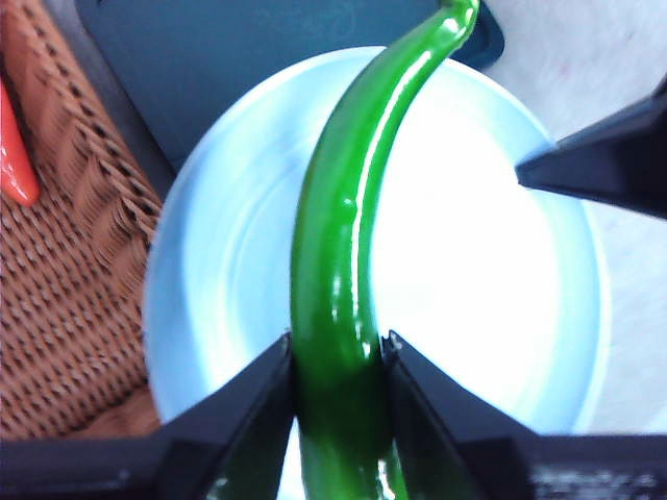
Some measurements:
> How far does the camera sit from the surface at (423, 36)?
12.5 cm
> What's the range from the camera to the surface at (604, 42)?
41.6 cm
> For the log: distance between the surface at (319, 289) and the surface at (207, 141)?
9.8 cm
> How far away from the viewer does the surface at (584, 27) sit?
41.5 cm
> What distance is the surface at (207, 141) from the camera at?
17.5 cm
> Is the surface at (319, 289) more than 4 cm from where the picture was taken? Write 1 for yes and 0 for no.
1
